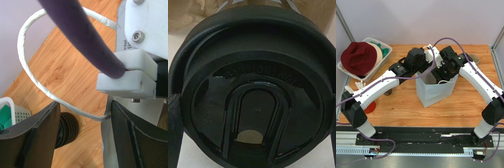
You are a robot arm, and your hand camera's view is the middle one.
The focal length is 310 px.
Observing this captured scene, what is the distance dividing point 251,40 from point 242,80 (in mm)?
18

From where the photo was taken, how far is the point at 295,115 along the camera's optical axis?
141 millimetres

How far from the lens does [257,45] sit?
127 mm

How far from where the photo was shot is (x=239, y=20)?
5.25 inches

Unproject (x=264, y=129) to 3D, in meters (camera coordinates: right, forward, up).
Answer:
(0.006, 0.148, -0.021)

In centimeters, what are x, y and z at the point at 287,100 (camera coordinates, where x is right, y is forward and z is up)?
(1.5, 13.6, -0.7)

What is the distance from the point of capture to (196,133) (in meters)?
0.146

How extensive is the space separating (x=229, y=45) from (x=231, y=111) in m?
0.031

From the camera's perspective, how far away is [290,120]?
14.3cm

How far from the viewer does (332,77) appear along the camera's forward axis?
0.145m

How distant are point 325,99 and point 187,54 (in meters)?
0.066

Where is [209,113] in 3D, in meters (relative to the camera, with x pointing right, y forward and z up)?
(-0.020, 0.143, -0.013)

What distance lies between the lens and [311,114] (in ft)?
0.461

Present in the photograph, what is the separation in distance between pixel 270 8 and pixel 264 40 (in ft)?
0.061

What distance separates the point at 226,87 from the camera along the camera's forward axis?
135 mm

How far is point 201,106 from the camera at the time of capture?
0.141m

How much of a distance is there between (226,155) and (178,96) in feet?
0.122
